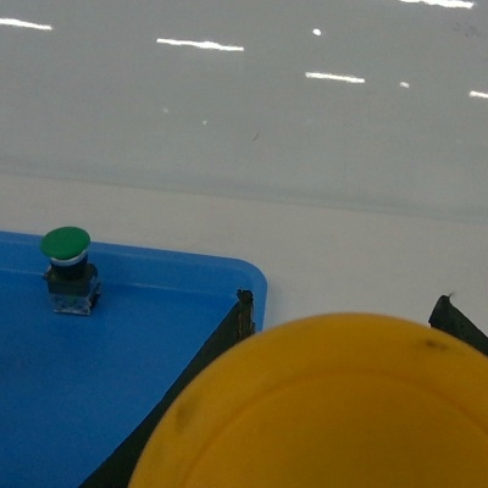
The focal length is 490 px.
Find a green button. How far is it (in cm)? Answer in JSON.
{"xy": [66, 243], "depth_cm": 39.8}
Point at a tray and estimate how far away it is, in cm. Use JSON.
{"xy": [22, 393], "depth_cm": 37.0}
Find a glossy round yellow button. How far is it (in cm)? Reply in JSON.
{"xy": [334, 401], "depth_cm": 7.0}
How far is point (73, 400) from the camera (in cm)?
37.0
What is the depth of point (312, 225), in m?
0.59
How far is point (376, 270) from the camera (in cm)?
54.0
